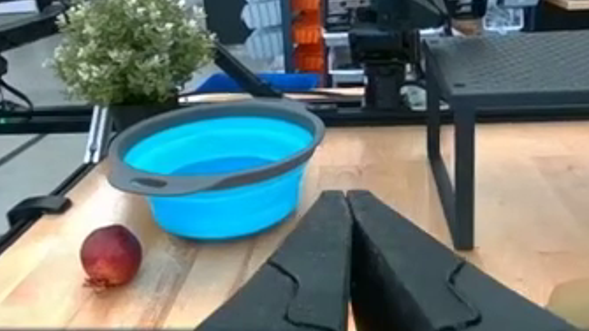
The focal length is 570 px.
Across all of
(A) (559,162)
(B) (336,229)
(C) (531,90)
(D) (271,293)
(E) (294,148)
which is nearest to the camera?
(D) (271,293)

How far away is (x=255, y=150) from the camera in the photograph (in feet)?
1.982

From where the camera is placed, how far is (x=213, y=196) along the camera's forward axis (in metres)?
0.463

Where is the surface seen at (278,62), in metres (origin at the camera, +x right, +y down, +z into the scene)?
(-0.084, -0.543, 2.959)

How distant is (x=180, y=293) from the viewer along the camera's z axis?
448mm

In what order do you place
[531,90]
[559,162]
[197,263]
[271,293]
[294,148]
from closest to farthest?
[271,293], [531,90], [197,263], [294,148], [559,162]

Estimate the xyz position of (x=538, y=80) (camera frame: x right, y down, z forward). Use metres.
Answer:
(0.191, -0.067, 0.441)

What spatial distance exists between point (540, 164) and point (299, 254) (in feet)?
1.990

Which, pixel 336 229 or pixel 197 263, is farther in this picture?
pixel 197 263

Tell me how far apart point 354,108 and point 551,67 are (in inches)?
13.67

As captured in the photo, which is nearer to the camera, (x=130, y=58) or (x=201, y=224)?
(x=201, y=224)

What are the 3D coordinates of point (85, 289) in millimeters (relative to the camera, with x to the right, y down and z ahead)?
(-167, 98, 460)

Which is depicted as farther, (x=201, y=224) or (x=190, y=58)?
(x=190, y=58)

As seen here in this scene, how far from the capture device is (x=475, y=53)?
1.751 ft

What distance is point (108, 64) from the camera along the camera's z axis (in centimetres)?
59.7

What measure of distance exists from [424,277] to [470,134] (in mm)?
386

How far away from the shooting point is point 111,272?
0.446 meters

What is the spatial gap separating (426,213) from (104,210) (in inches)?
12.66

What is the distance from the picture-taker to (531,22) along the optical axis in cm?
223.6

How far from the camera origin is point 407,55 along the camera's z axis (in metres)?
0.729

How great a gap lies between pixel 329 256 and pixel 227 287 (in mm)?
387

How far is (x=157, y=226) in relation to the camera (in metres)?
0.551

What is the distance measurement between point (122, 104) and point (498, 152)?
439 millimetres
